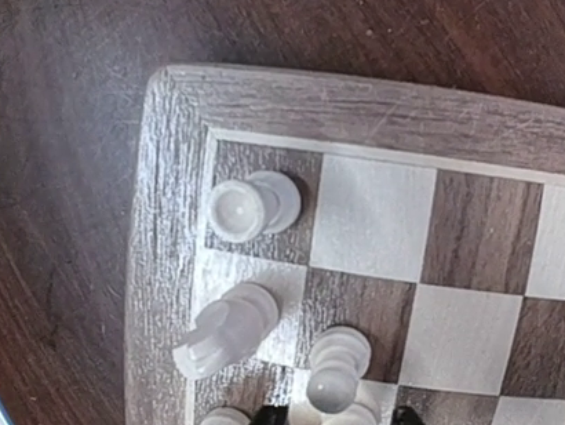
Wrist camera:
in the picture how much farther away the spot at (109, 395) is than the spot at (334, 170)
Use a full sentence.
The depth gap between the spot at (334, 170) and the farther spot at (109, 395) is 5.4 centimetres.

i need the depth for the spot at (338, 347)
Use a full sentence.
Seen from the camera, the spot at (338, 347) lies at a depth of 11.7 centimetres.

I need to know: is the spot at (59, 182) nearer the camera than the spot at (237, 307) is?
No

Along the viewing direction, how far away is the spot at (398, 250)? Use a full sentence.
From where the picture was taken, the spot at (398, 250) is about 11.9 centimetres away.

distance the spot at (59, 182) and the spot at (542, 302)
Use a full sentence.
The spot at (59, 182) and the spot at (542, 302) sit about 17.2 centimetres from each other.

For this image, determine the depth of the spot at (542, 302). Use a full sentence.
Along the camera's viewing axis, the spot at (542, 302) is 11.2 centimetres out.

Based on this photo, what's the distance between the spot at (338, 347) and the spot at (109, 395)? Use a full sentence.
The real-world distance between the spot at (338, 347) and the spot at (109, 395) is approximately 11.2 centimetres.

